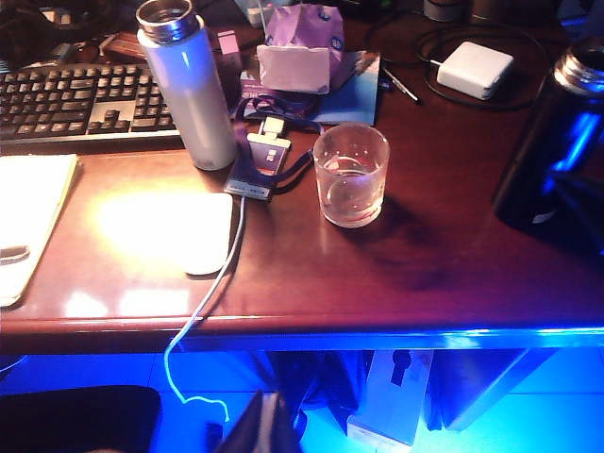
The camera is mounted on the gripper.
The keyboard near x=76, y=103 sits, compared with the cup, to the left in the photo.
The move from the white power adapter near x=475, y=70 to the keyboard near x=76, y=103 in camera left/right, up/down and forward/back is 0.562 metres left, 0.041 metres down and 0.018 metres forward.
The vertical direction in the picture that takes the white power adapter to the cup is down.
